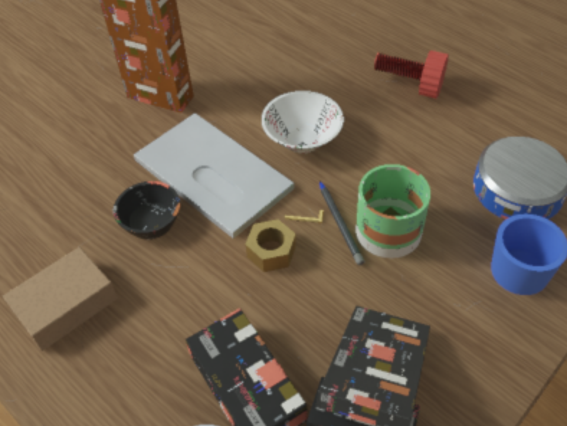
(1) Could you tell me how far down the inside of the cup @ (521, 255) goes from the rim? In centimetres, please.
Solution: 4.1
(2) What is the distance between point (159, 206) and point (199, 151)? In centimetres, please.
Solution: 7.2
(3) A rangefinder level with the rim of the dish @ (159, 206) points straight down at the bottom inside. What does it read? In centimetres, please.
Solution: 1.9
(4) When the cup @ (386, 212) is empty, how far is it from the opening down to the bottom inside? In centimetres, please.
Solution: 5.4
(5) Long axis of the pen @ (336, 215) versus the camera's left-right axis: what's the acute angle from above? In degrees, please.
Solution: 71
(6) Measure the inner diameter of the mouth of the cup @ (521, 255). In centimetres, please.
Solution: 4.8
